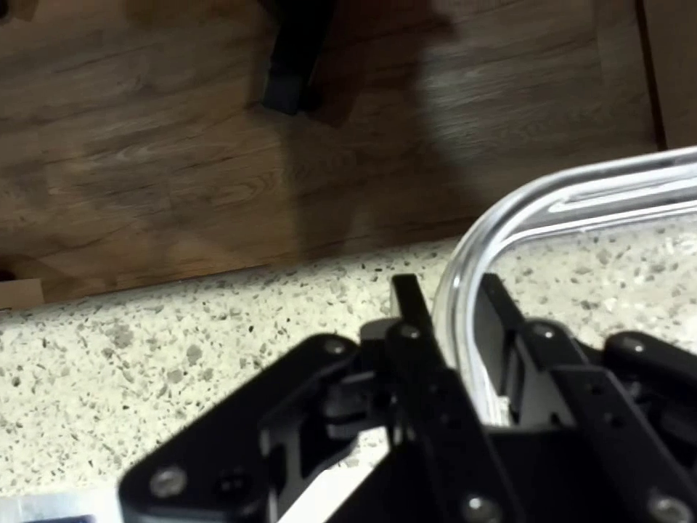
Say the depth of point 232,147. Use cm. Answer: 115.0
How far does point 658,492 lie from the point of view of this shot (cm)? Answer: 7.1
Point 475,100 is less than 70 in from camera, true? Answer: yep
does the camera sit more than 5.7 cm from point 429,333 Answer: yep
